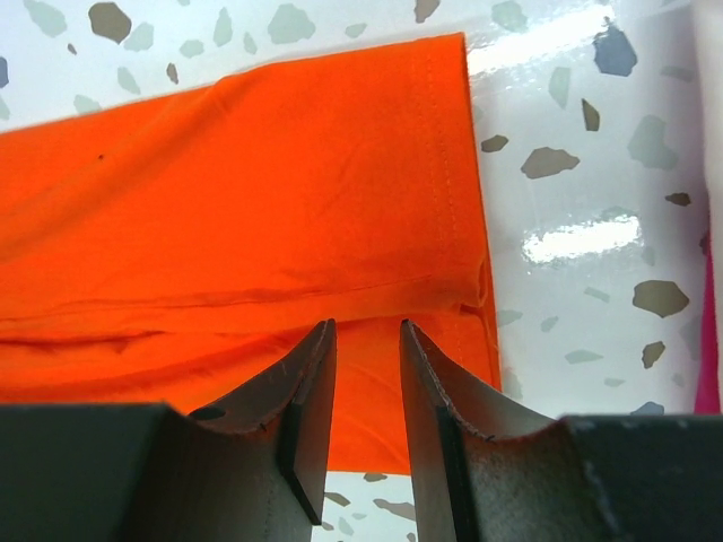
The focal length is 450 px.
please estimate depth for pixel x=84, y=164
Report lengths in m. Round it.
around 0.21 m
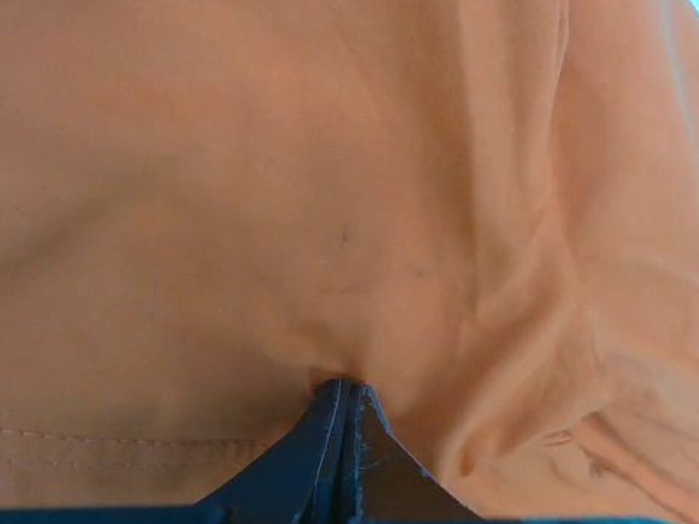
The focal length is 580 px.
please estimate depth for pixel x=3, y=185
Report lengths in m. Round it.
around 0.12 m
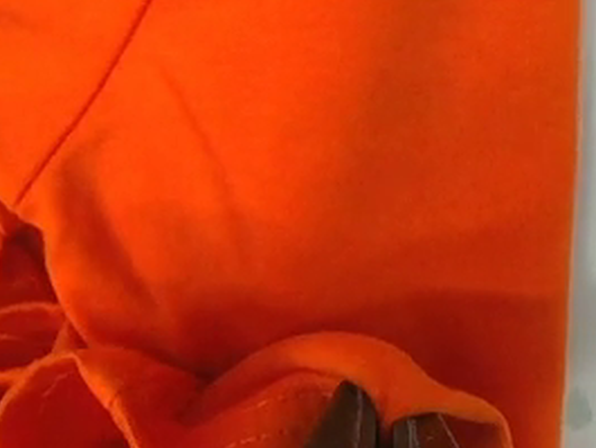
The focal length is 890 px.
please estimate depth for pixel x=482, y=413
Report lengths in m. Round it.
around 0.14 m
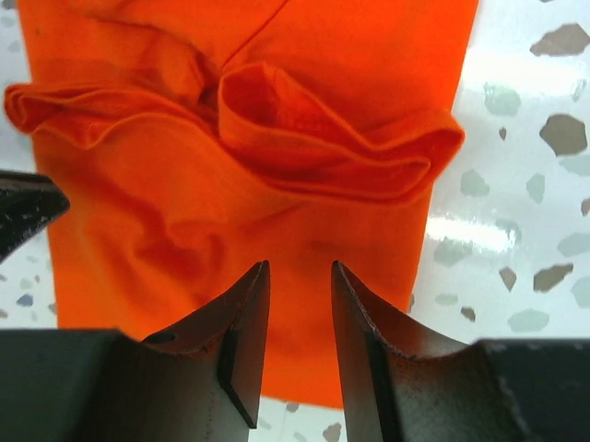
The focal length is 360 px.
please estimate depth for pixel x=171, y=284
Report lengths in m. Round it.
around 0.18 m
